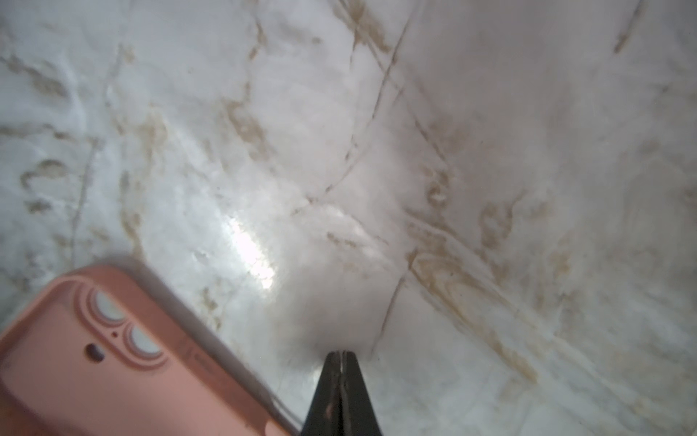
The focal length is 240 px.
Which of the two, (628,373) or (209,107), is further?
(628,373)

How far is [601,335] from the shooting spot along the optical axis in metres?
0.10

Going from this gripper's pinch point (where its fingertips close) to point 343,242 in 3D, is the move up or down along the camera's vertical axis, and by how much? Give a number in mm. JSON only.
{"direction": "up", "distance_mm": 46}

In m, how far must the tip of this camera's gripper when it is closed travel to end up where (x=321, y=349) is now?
0.01

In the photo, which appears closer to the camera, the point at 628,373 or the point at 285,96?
the point at 285,96

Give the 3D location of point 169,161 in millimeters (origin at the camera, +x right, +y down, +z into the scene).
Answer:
(-61, -22, 86)

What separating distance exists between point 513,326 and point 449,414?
0.149 feet

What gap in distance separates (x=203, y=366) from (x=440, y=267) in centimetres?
9.7

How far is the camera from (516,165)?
91mm

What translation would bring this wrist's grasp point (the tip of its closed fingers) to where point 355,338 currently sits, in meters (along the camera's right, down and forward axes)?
(0.005, -0.010, 0.005)

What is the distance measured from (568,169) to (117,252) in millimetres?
170

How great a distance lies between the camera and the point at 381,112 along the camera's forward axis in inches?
3.39

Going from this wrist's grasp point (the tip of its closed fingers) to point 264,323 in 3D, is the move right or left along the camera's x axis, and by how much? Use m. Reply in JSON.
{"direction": "left", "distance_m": 0.031}

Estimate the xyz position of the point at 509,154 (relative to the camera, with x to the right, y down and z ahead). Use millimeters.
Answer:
(61, -26, 90)

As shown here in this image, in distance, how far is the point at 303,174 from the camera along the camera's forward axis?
0.291 ft

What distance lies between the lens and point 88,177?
86 millimetres

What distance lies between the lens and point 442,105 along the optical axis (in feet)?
0.28

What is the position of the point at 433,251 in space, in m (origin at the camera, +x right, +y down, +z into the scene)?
(0.035, 0.008, 0.095)

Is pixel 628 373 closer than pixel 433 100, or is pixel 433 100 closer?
pixel 433 100

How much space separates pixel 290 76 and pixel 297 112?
0.01m

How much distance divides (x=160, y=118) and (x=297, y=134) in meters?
0.05

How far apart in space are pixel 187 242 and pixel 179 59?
0.06m

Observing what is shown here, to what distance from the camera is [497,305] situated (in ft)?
0.33

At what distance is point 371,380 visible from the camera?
0.337ft

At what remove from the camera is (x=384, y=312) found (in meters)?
0.10
